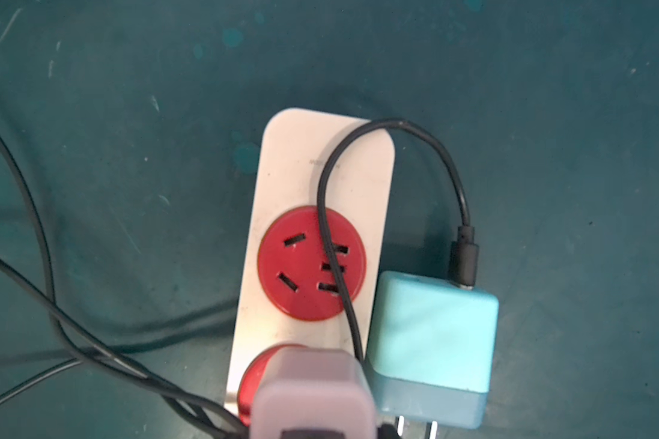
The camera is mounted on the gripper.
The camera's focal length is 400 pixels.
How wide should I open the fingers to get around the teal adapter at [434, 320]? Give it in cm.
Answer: The teal adapter at [434, 320]: about 4 centimetres.
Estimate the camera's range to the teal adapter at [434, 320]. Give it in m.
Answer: Around 0.14 metres.
